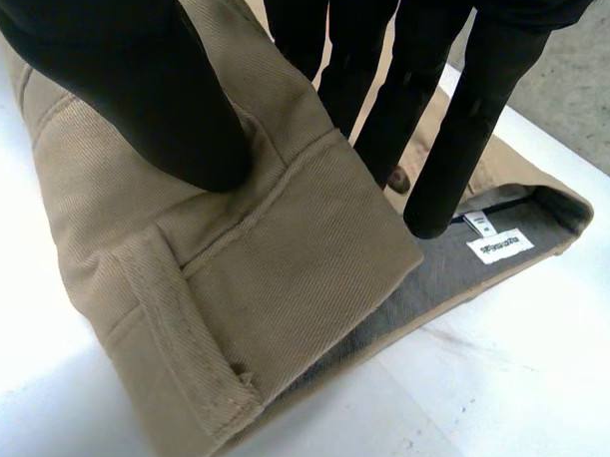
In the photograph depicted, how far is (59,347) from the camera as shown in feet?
0.388

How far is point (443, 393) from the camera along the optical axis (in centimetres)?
15.9

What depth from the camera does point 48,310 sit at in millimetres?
124

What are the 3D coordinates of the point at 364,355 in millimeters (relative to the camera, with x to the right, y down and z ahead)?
(24, 50, 155)

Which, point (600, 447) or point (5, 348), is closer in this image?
point (5, 348)

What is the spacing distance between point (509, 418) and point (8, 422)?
0.579 feet

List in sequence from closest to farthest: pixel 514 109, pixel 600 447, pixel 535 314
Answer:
pixel 600 447, pixel 535 314, pixel 514 109

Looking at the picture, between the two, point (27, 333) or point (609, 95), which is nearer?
point (27, 333)

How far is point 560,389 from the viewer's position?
0.187 meters

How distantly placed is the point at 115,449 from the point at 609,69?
64.5 centimetres

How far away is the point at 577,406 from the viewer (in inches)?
7.21

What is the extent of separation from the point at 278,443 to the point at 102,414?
0.172 ft

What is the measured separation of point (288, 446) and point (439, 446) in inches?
2.31

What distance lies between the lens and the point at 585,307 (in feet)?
0.811

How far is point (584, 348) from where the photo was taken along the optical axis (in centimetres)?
21.6

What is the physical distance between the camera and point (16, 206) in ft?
0.465

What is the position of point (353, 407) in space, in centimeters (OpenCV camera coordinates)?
(1.7, 6.4, 14.0)

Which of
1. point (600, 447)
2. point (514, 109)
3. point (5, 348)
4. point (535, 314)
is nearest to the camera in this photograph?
point (5, 348)

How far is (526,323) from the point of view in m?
0.212

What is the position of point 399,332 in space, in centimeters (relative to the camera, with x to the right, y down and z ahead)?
(4.1, 4.5, 17.2)

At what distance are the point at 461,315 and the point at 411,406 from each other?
65 mm

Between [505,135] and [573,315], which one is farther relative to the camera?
[505,135]

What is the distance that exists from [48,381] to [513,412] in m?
0.175
